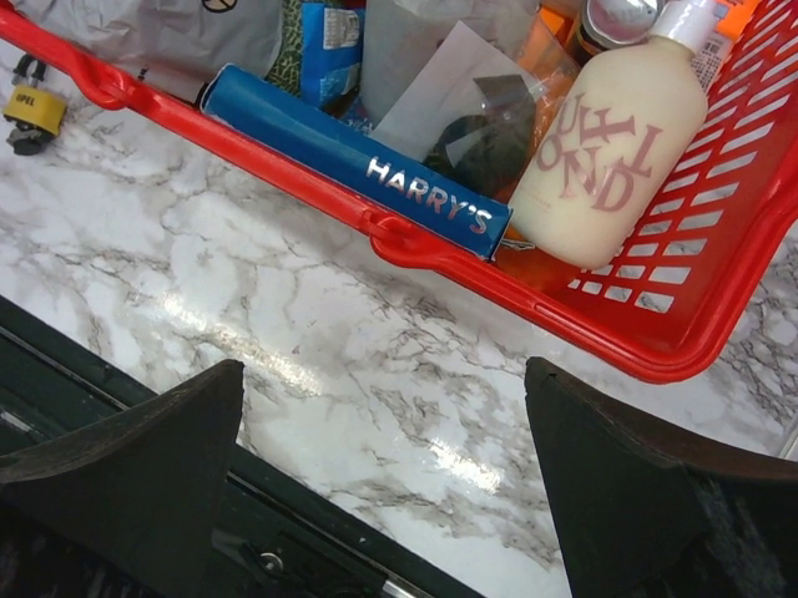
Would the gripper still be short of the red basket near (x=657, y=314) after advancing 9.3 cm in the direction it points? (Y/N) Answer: N.
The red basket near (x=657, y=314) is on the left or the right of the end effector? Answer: Right.
